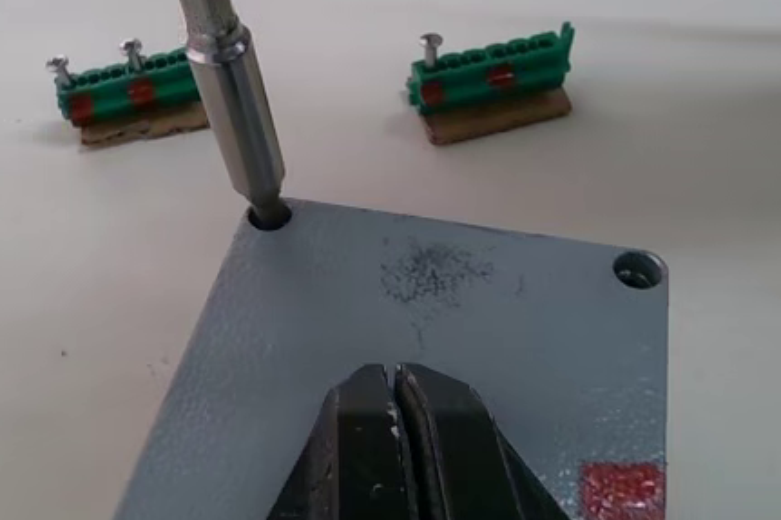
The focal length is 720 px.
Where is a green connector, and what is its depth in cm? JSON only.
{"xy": [517, 67], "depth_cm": 20.6}
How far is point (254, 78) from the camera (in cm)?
10.4
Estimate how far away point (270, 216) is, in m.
0.13
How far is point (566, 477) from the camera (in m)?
0.10
